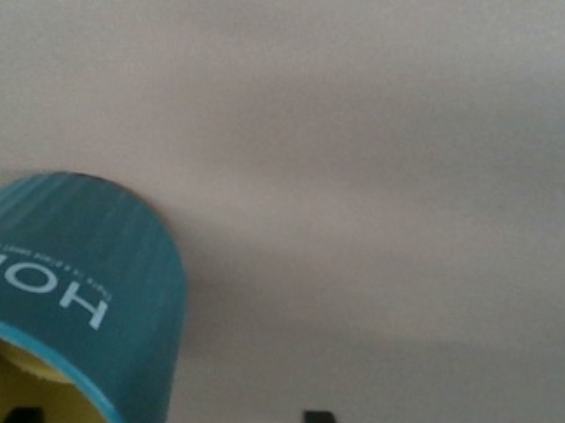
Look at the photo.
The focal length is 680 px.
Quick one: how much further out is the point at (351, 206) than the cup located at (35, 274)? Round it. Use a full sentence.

Along the optical axis, the point at (351, 206) is offset behind the cup located at (35, 274) by 8 cm.

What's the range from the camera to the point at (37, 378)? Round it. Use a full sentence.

Along the camera's viewing axis, the point at (37, 378) is 22 cm out.

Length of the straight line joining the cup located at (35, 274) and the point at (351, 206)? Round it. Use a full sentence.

The actual distance between the cup located at (35, 274) and the point at (351, 206) is close to 10 cm.

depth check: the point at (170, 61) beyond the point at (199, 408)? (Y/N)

N.

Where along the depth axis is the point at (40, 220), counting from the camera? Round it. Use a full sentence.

Measured from the camera, the point at (40, 220) is 16 cm away.

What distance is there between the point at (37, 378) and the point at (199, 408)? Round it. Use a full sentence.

The point at (37, 378) and the point at (199, 408) sit about 6 cm from each other.

